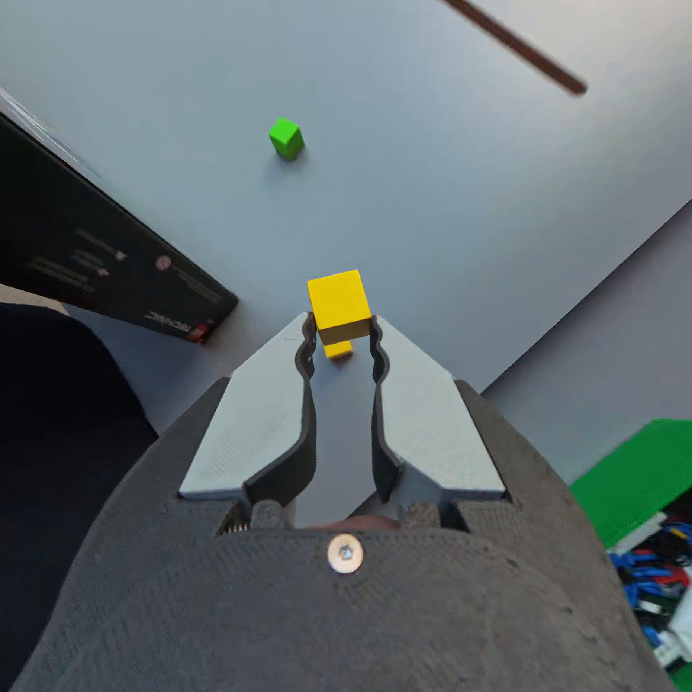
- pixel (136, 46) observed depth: 40 centimetres.
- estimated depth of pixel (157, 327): 26 centimetres.
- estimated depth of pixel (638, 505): 25 centimetres.
